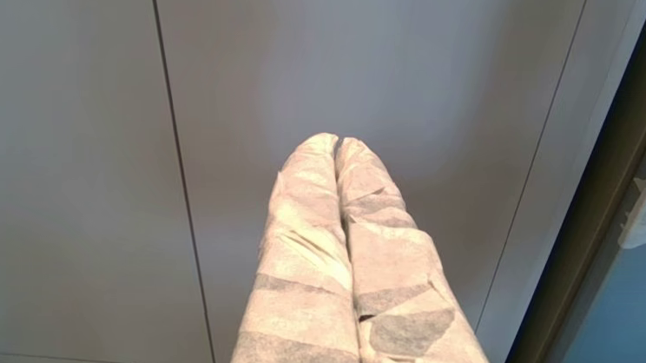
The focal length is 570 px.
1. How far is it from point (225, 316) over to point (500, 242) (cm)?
Approximately 48.4 cm.
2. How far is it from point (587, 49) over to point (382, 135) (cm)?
Approximately 25.1 cm.
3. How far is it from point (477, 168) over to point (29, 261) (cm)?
Approximately 72.7 cm.
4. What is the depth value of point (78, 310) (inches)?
Approximately 39.6 in.
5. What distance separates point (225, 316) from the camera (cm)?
Approximately 100.4 cm.
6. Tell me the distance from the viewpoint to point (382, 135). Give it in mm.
Approximately 736 mm.
